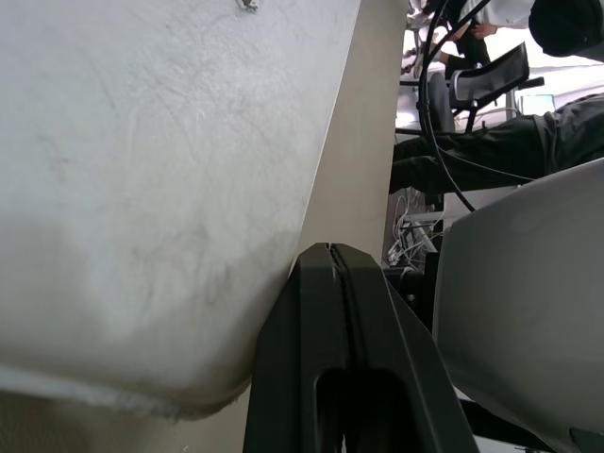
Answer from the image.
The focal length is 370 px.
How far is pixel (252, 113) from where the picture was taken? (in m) approximately 0.089m
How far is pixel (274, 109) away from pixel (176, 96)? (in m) approximately 0.028m
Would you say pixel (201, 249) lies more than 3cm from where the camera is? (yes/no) yes
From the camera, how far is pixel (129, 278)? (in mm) approximately 64mm
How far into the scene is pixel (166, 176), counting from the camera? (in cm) approximately 6.8cm
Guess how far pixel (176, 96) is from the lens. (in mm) approximately 74mm
